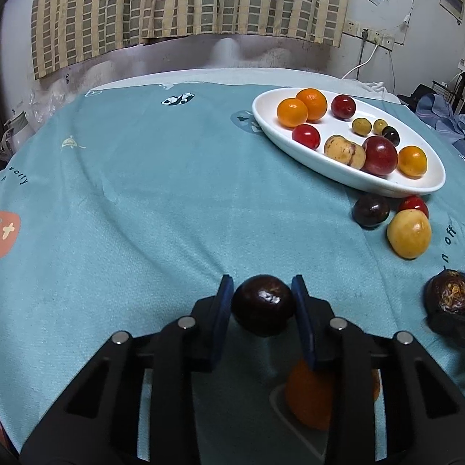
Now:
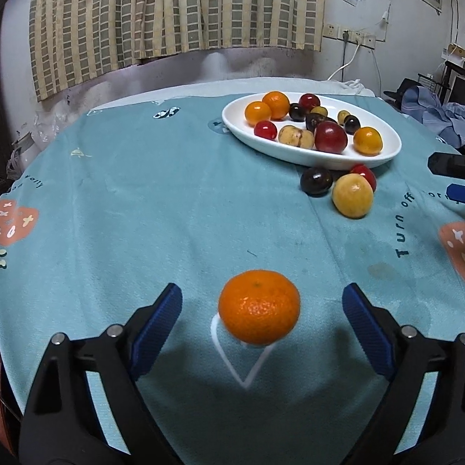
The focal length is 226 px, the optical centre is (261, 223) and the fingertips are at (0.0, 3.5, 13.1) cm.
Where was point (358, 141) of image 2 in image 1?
[403, 160]
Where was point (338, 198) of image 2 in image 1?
[398, 238]
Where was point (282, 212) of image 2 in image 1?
[339, 252]
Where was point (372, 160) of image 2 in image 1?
[425, 190]
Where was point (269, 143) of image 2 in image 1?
[315, 156]
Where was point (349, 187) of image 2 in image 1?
[412, 227]
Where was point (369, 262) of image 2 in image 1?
[422, 314]
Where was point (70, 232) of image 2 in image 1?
[57, 254]
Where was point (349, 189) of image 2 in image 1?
[412, 229]
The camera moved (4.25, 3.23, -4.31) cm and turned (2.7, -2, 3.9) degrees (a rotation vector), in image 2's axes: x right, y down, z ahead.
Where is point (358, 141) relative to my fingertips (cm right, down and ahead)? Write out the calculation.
Match in image 1: (403, 160)
Lens distortion: too large to triangulate
Estimated depth ≈ 25.4 cm
Right of the camera ≈ 12.3 cm
Down from the camera ≈ -10.5 cm
Offset = (right, down, depth) − fingertips = (12.3, -10.5, 25.4) − (0.0, 3.5, 13.1) = (12.3, -14.0, 12.3) cm
Would closing now pinch that exact spot? no
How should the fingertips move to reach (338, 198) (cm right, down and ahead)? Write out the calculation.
Match in image 1: (398, 238)
Lens distortion: too large to triangulate
Estimated depth ≈ 18.7 cm
Right of the camera ≈ 6.7 cm
Down from the camera ≈ -2.1 cm
Offset = (right, down, depth) − fingertips = (6.7, -2.1, 18.7) − (0.0, 3.5, 13.1) = (6.7, -5.6, 5.6) cm
Would closing now pinch that exact spot? no
